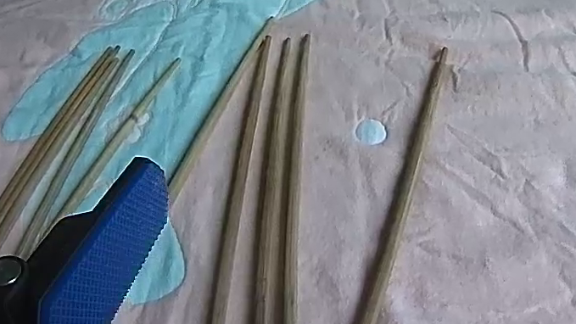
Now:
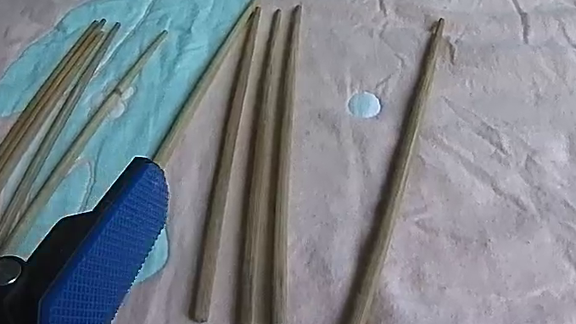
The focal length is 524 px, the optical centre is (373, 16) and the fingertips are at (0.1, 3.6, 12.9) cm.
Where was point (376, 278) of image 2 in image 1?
[382, 296]
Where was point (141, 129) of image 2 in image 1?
[157, 153]
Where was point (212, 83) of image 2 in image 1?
[225, 109]
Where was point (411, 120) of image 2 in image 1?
[416, 145]
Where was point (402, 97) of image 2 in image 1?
[407, 124]
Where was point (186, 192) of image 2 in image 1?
[201, 214]
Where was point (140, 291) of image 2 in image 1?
[158, 306]
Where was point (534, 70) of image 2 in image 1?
[533, 97]
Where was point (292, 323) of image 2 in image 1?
out of view
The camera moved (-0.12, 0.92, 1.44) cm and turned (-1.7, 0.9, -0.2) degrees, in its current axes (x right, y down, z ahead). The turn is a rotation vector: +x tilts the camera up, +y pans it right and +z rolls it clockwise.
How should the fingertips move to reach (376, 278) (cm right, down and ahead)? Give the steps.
Same point in image 1: (382, 296)
Lens distortion: too large to triangulate
Estimated depth: about 21.3 cm
Right of the camera: about 0.2 cm
Down from the camera: about 11.7 cm
Offset = (right, down, depth) - fingertips = (0.2, 11.7, 21.3) - (0.1, 3.6, 12.9) = (0.1, 8.1, 8.4) cm
Between the fingers? no
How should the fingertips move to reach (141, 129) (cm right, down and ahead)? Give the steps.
Same point in image 1: (157, 153)
Lens distortion: too large to triangulate
Estimated depth: about 29.6 cm
Right of the camera: about -14.4 cm
Down from the camera: about 7.0 cm
Offset = (right, down, depth) - fingertips = (-14.4, 7.0, 29.6) - (0.1, 3.6, 12.9) = (-14.5, 3.4, 16.7) cm
Between the fingers? no
